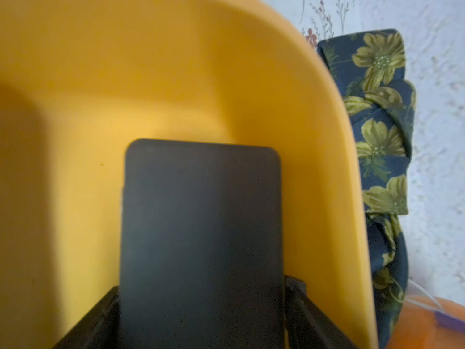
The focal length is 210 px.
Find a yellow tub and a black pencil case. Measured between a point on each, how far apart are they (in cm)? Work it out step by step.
Yellow tub: at (39, 128), depth ≈ 8.6 cm
Black pencil case: at (201, 208), depth ≈ 8.1 cm
Offset in the image plane ≈ 7.4 cm
Depth offset = 8.6 - 8.1 = 0.5 cm
Distance = √(offset in the image plane² + depth offset²) = √(7.4² + 0.5²) = 7.4 cm
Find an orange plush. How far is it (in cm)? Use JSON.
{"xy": [439, 340], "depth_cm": 11.7}
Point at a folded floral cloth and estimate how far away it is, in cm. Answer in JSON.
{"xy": [378, 128], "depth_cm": 13.9}
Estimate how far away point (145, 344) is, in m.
0.073
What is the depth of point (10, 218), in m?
0.081
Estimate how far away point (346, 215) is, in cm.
8.6
